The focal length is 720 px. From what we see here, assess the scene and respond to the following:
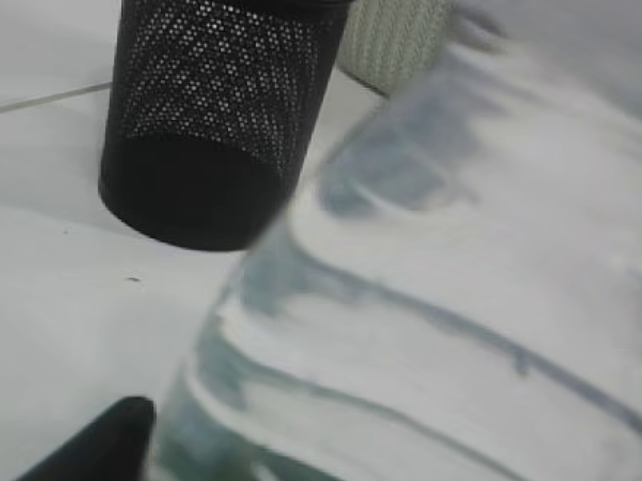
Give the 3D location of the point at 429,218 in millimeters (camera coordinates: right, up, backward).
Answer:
(46, 9, -307)

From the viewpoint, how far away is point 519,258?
29.8cm

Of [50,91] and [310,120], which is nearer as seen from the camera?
[310,120]

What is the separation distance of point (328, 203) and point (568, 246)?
0.355 ft

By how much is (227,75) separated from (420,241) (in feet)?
0.329

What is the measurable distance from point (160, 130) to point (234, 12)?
53 mm

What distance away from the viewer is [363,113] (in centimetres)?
42.9

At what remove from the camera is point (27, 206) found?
0.868ft

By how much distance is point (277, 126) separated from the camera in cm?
27.0

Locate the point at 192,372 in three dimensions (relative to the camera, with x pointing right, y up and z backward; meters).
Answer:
(-0.038, -0.039, -0.212)

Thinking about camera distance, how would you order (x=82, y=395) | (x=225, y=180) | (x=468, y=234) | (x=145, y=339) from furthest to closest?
(x=468, y=234), (x=225, y=180), (x=145, y=339), (x=82, y=395)

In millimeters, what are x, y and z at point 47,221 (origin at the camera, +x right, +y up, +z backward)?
(-97, 7, -261)

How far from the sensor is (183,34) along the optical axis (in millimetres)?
244

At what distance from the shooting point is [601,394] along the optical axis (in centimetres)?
24.3

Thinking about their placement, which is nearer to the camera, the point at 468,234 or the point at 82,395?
the point at 82,395

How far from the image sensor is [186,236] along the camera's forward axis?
0.933ft

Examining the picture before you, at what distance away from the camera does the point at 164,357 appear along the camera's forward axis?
0.223 meters

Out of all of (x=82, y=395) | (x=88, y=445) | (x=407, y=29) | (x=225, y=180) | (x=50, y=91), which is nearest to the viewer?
(x=88, y=445)

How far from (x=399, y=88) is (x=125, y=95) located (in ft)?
0.773

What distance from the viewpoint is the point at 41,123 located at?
1.028ft

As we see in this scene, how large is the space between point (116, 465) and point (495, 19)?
1.207ft

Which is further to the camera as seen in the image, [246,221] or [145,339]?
[246,221]

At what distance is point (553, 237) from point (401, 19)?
195 mm
